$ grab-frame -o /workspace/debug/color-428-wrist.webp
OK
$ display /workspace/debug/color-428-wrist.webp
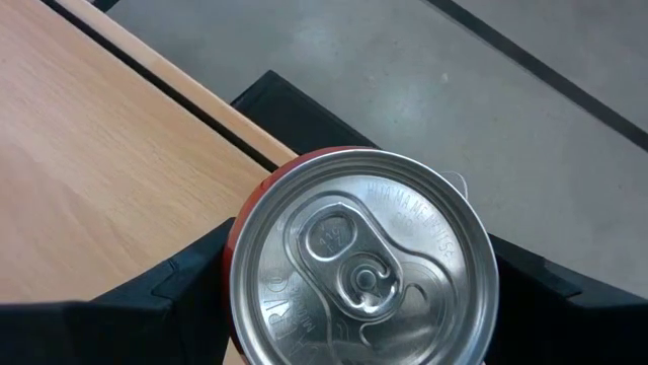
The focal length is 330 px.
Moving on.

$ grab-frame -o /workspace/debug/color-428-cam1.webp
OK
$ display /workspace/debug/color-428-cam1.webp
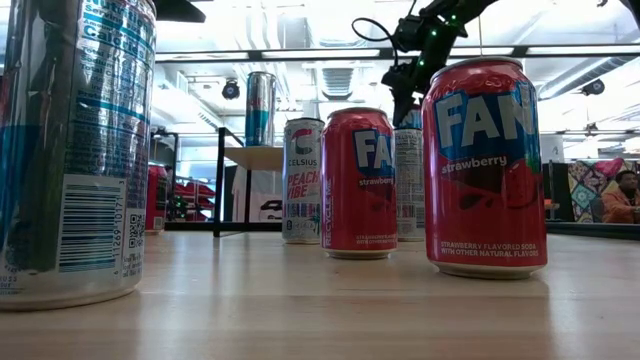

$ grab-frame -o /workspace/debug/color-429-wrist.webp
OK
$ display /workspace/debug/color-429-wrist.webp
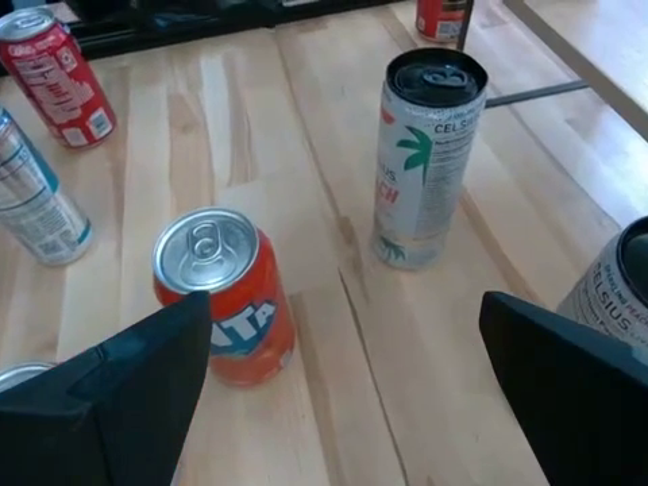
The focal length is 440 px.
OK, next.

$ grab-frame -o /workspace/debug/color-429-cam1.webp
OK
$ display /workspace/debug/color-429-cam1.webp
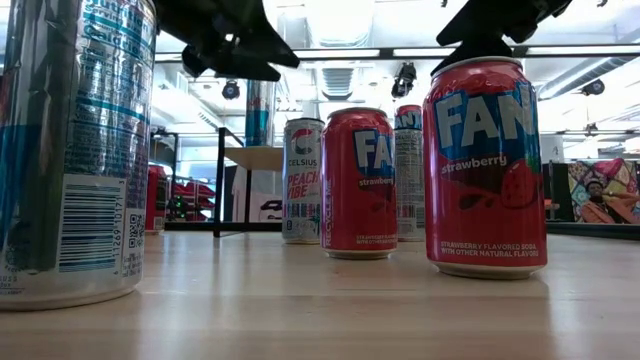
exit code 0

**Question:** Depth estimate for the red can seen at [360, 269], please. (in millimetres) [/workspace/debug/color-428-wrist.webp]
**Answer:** 63 millimeters

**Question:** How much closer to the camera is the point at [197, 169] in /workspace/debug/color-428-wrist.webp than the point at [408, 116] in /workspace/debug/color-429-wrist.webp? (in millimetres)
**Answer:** 36 millimeters

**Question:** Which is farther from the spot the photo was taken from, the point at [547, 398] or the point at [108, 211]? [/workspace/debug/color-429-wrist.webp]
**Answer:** the point at [108, 211]

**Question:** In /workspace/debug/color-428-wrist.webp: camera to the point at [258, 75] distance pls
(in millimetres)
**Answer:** 1258 millimeters

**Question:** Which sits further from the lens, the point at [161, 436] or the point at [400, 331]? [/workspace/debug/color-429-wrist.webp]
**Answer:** the point at [400, 331]

